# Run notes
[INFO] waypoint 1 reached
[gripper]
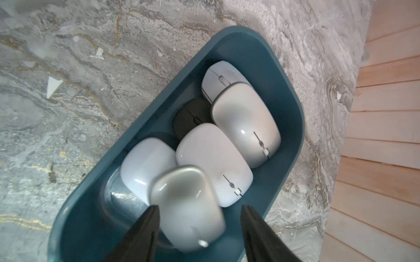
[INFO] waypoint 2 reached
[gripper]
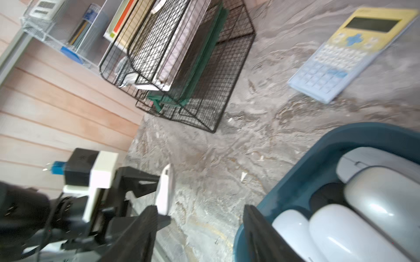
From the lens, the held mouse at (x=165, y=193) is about 204 mm away.
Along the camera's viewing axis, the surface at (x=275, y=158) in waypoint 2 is 272 mm out.
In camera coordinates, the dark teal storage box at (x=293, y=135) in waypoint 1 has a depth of 195 mm.
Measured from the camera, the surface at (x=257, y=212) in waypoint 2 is 83 mm away.
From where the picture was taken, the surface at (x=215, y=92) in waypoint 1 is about 178 mm away.
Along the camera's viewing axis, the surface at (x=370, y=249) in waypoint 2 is 143 mm out.
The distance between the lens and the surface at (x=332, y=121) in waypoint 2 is 237 mm.
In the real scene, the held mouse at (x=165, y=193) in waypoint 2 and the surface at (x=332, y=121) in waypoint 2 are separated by 281 mm, point to point.
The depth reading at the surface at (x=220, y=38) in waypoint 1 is 129 mm.
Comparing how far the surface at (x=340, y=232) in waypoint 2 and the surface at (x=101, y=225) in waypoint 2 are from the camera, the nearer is the surface at (x=340, y=232) in waypoint 2.
